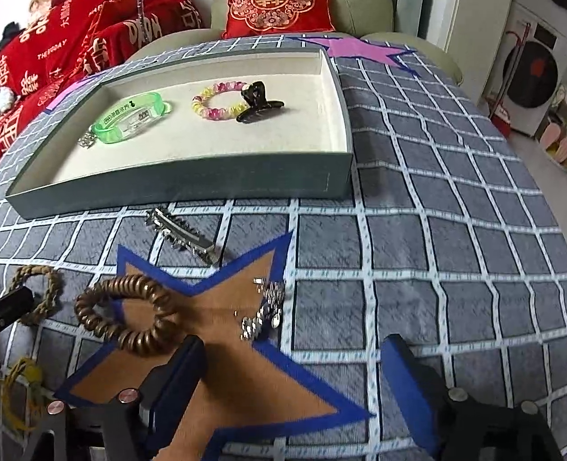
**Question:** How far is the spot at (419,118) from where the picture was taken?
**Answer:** The spot at (419,118) sits about 0.235 meters away.

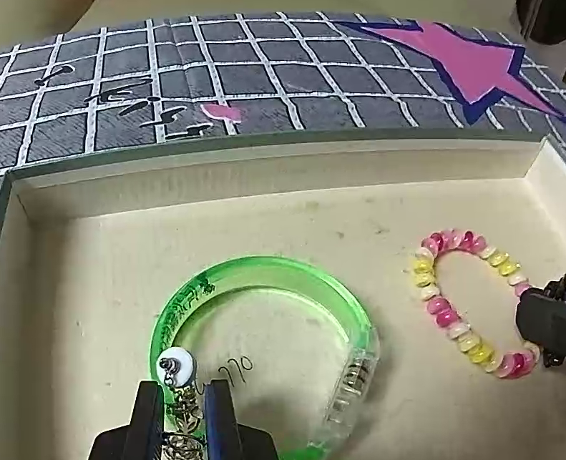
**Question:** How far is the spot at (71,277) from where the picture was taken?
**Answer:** The spot at (71,277) sits about 0.162 meters away.

